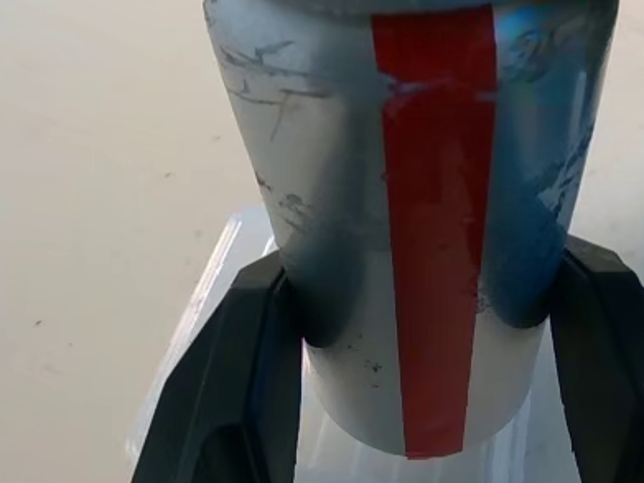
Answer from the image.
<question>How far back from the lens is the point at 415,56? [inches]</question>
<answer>3 in</answer>
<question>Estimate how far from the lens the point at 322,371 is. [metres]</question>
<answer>0.12 m</answer>
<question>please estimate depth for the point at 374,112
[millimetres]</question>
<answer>72 mm</answer>
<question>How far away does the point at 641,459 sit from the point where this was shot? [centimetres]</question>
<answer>8 cm</answer>
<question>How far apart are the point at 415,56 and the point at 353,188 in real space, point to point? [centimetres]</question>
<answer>2 cm</answer>
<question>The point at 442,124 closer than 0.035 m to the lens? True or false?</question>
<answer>False</answer>
